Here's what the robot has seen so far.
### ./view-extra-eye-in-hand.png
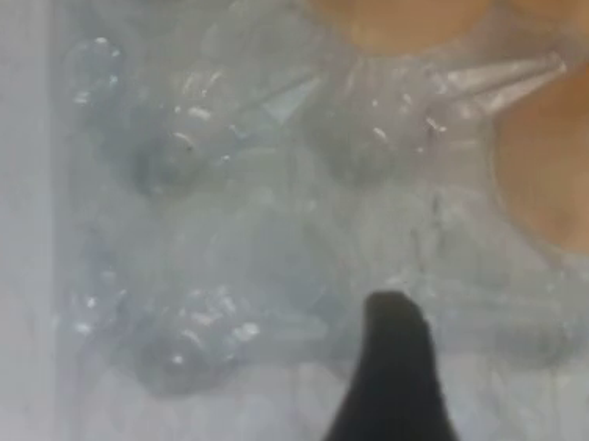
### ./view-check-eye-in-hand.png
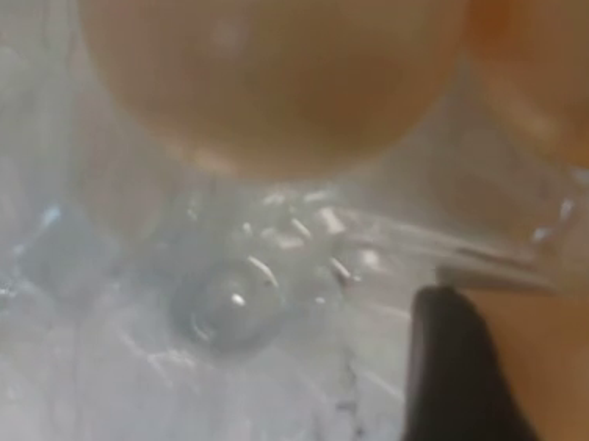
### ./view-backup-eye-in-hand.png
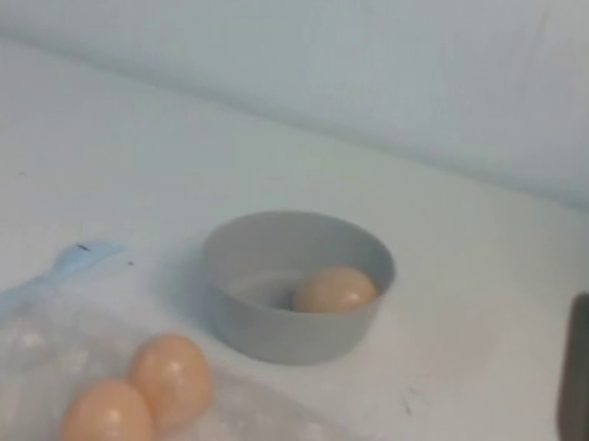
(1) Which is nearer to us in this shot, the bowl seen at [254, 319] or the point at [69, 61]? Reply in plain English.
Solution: In the comparison between the bowl seen at [254, 319] and the point at [69, 61], the closer to the camera is the bowl seen at [254, 319].
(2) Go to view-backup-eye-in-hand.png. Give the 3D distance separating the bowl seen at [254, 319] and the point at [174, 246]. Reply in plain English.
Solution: The point at [174, 246] lies at a distance from the bowl seen at [254, 319] of about 14.3 centimeters.
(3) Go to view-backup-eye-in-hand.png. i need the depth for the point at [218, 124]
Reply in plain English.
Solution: The camera depth at the point at [218, 124] is 87.2 centimeters.
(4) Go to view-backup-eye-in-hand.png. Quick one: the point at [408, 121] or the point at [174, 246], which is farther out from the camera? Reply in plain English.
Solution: Looking at the point at [174, 246] and the point at [408, 121], the one further back is the point at [408, 121].
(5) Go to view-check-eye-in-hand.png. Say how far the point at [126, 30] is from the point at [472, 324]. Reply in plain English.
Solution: The direct distance between the point at [126, 30] and the point at [472, 324] works out to 5.3 centimeters.
